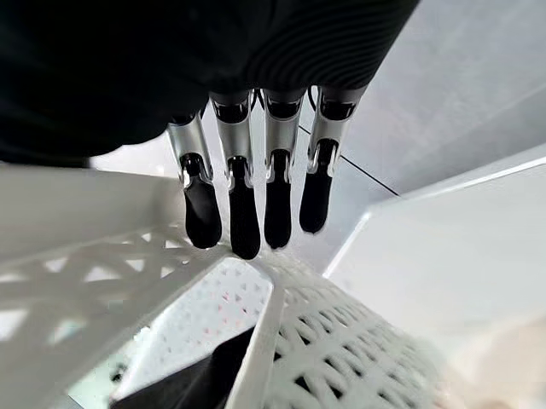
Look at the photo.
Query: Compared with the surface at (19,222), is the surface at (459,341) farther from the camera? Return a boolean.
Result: True
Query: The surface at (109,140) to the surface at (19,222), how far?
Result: Looks like 4.5 cm.
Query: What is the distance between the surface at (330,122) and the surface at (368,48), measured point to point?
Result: 5.5 cm or so.
